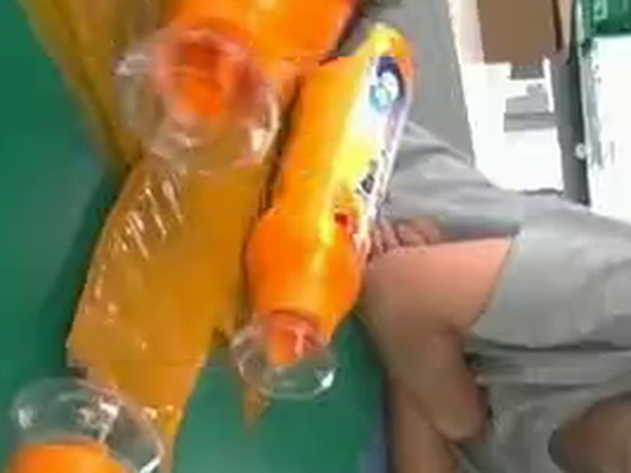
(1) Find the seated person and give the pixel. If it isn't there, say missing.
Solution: [622, 403]
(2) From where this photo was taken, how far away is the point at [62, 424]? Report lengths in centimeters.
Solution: 37.6 centimeters.
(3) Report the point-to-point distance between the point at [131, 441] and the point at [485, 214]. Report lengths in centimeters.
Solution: 61.6 centimeters.
